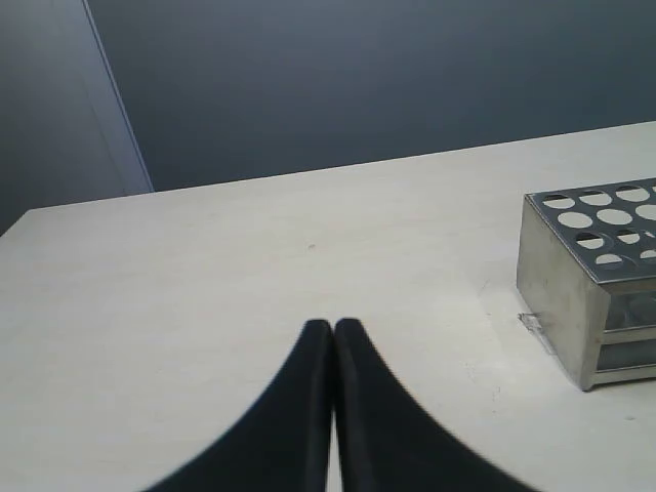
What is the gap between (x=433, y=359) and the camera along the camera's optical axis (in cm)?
37.8

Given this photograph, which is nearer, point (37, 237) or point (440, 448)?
point (440, 448)

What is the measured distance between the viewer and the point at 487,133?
101.4 cm

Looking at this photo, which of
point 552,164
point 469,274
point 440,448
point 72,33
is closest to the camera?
point 440,448

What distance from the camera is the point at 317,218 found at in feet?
1.947

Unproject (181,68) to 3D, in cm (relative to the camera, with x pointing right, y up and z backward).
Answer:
(-26.2, 28.2, -92.3)

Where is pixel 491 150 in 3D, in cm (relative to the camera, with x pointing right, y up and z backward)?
(23.0, 10.2, -70.4)

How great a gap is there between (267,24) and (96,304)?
590 mm

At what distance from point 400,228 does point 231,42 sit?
54.0 centimetres

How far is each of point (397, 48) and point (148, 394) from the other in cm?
74.2

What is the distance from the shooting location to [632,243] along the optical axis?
33.4cm

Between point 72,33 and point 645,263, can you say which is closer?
point 645,263

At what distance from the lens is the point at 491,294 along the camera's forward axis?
43.5 centimetres

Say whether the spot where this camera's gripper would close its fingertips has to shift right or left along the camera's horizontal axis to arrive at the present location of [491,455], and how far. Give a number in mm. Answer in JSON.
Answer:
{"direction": "right", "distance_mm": 98}

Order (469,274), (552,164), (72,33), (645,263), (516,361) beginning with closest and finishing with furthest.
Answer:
(645,263) → (516,361) → (469,274) → (552,164) → (72,33)

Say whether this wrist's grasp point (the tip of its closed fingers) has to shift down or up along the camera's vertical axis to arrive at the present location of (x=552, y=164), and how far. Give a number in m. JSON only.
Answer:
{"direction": "up", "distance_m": 0.107}

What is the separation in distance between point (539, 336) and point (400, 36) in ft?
2.201

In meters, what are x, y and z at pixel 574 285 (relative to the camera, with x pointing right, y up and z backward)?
(0.160, -0.040, -0.328)

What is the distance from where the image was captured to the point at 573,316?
33.3 cm

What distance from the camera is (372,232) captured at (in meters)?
0.552

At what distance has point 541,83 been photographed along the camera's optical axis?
38.07 inches

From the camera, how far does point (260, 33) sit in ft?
2.936

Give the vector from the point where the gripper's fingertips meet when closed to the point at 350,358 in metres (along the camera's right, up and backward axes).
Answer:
(0.003, 0.006, 0.025)

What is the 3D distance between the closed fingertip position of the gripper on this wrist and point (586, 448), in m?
0.257

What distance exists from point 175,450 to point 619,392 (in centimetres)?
29.4

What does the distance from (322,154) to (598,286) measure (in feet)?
2.478

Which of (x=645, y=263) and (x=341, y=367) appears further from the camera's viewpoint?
(x=645, y=263)
